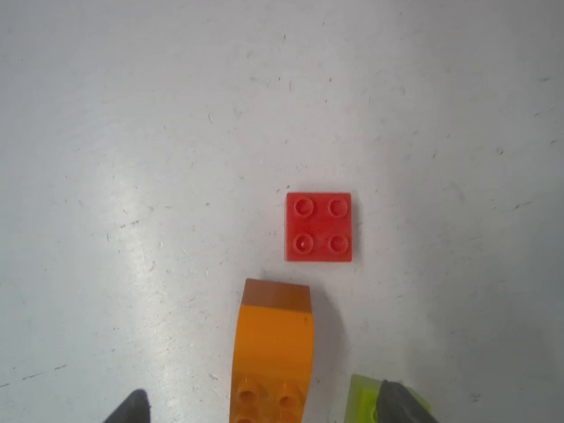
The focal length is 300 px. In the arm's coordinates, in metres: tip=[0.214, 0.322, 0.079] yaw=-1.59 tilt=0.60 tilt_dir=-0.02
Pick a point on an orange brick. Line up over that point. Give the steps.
Orange brick: pixel (272, 357)
Where the gripper would land: (256, 374)
Error right in the picture ≈ 0.006 m
Error up in the picture ≈ 0.006 m
Picture right, in the arm's axes = (cos(yaw), sin(yaw)) = (cos(-1.59), sin(-1.59)) = (-0.019, -1.000)
Picture up, in the arm's axes = (-sin(yaw), cos(yaw)) = (1.000, -0.019)
Move = error right · picture right + error up · picture up = 0.006 · (-0.019, -1.000) + 0.006 · (1.000, -0.019) = (0.006, -0.006) m
Target = tip + move = (0.214, 0.322) + (0.006, -0.006) = (0.220, 0.316) m
Length of the move = √(0.006² + (-0.006)²) = 0.008 m
Already lined up (within 0.02 m)? 0.008 < 0.02, so yes
